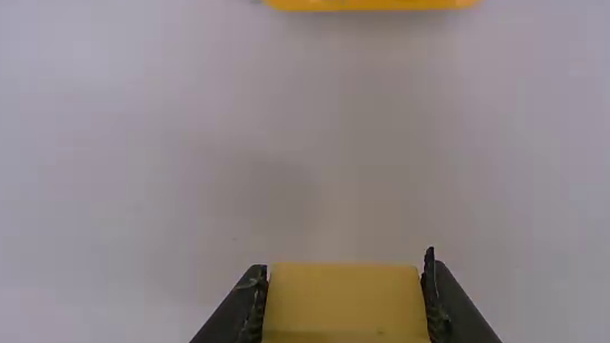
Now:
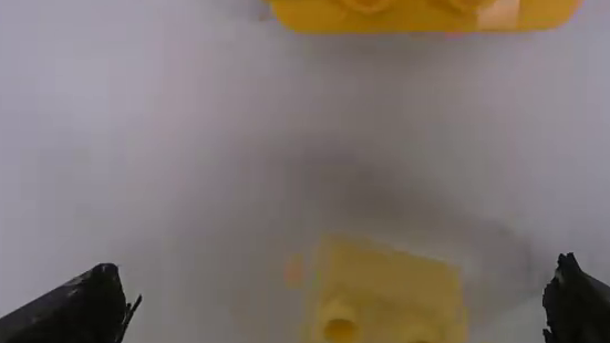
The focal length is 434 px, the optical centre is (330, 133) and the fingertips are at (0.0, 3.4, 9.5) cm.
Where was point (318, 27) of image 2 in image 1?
[297, 7]
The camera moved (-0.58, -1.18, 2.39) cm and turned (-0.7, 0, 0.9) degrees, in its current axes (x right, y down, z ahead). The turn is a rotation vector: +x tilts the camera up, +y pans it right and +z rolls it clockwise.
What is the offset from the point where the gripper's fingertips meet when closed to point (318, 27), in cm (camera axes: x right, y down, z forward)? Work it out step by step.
In image 1: (297, 7)
Lens distortion: small
With the camera's turn undone = (297, 7) rotated by (0.7, 0, -0.9) degrees = (295, 2)
Shift in y = 2 - 27 = -25 px
Pixels from centre = 2 - 133 = -131 px
Depth = (focal length * move down - pixels from centre * move ahead) / shift = (434 * (-1.18) - (-131) * 2.39) / (-25) = (-512.12 - (-313.09)) / (-25) = -199.03 / (-25) = 8.0 cm
Right of the camera = (x - centre x) * depth / focal length = (318 - 330) * 8.0 / 434 = -0.2 cm
Down from the camera = (y - centre y) * depth / focal length = (27 - 133) * 8.0 / 434 = -2.0 cm
Offset = (right, down, depth) - fingertips = (-0.2, -2.0, 8.0) - (0.0, 3.4, 9.5) = (-0.2, -5.4, -1.5) cm
Between the fingers? no
